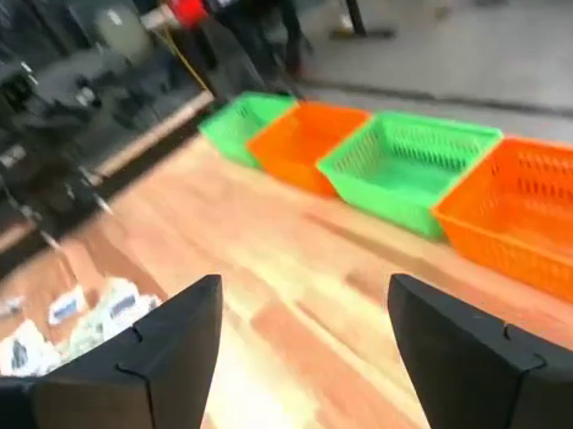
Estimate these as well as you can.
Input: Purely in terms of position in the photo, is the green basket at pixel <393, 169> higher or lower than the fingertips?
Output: higher
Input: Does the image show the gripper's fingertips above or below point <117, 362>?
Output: above
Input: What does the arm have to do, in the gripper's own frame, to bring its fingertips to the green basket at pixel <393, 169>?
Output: right: 13.0 centimetres, then down: 5.4 centimetres, then forward: 36.6 centimetres
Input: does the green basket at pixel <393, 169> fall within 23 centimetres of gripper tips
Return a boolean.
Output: false
